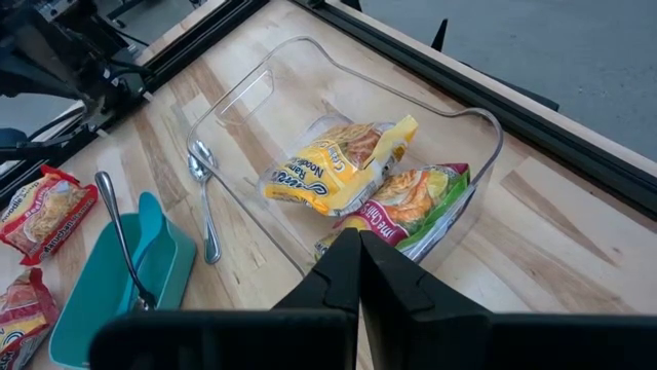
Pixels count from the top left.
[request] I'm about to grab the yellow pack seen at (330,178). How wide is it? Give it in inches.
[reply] Close to 4.6 inches.
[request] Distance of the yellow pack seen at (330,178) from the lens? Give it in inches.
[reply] Estimated at 10.8 inches.
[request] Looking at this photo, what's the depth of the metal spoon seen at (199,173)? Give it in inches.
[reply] Depth: 17.6 inches.
